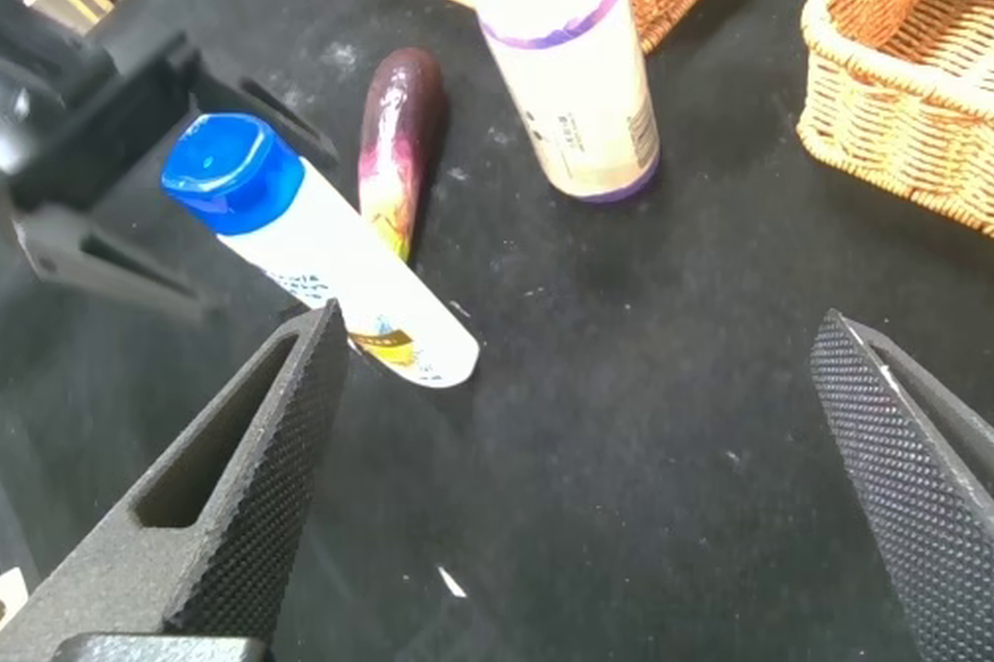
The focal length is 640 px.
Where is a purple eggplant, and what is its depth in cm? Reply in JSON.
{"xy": [398, 135], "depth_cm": 37.6}
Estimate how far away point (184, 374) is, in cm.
40.2
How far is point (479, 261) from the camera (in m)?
0.361
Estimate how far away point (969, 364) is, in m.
0.255
